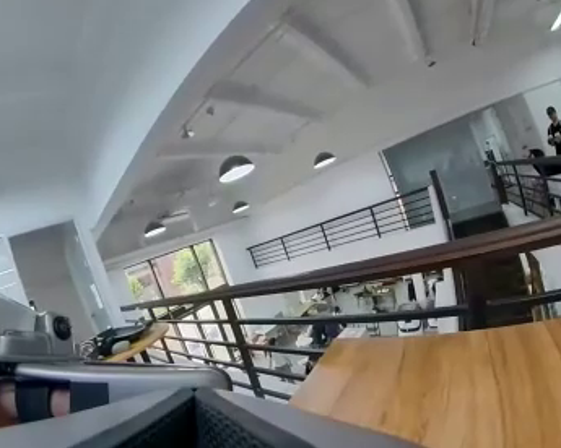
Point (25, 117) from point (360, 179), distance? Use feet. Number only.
23.1
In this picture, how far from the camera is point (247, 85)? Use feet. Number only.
13.9
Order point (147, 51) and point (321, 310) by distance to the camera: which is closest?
point (147, 51)
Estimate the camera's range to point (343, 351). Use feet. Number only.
2.7
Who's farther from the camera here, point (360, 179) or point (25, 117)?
point (360, 179)
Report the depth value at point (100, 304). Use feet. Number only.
8.3
